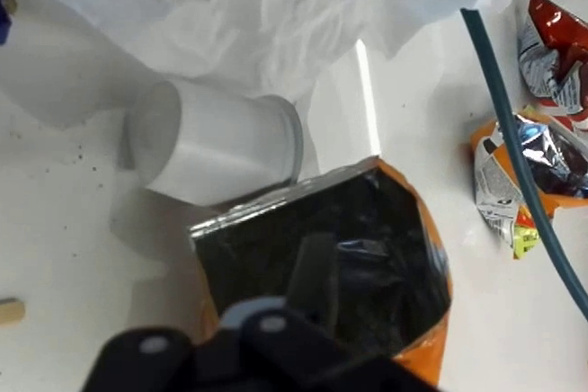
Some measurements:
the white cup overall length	60 millimeters
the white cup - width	40 millimeters
